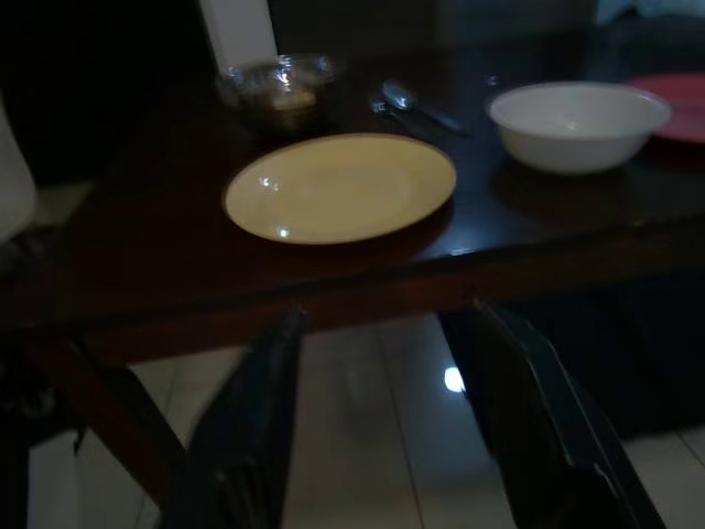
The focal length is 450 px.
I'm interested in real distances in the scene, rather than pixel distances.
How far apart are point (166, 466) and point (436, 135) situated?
48.7cm

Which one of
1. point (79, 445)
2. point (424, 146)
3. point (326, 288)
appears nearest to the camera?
point (326, 288)

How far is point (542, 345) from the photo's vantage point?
0.083m

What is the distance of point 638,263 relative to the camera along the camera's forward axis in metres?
0.396

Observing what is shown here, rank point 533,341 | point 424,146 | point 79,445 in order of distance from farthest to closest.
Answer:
point 79,445
point 424,146
point 533,341

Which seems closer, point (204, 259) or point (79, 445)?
point (204, 259)

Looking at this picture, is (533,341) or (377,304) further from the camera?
(377,304)

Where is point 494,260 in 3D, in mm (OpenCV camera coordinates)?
(113, -2, 374)

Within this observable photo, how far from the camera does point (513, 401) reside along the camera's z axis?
83mm

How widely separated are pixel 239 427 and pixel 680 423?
3.518ft

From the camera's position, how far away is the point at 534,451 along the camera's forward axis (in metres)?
0.074

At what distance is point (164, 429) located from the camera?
19.34 inches

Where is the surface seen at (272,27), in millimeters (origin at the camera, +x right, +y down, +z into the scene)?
(-224, -616, 1169)

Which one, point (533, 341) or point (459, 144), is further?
point (459, 144)

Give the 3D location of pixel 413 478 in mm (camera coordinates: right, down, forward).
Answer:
(109, 423, 874)

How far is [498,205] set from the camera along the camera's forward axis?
41.0 cm

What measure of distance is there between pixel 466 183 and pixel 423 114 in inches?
7.89

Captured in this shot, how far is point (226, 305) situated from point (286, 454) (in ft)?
0.980

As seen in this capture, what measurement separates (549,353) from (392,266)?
0.286 m

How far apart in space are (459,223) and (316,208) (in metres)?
0.142

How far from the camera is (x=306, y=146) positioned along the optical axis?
51.4cm

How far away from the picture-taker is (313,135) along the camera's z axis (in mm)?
577

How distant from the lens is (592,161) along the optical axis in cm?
41.2
